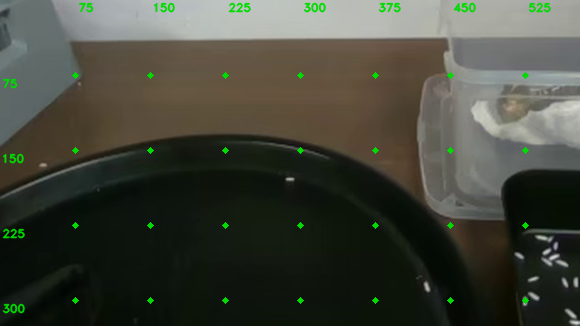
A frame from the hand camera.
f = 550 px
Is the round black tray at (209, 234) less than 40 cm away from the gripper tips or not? Yep.
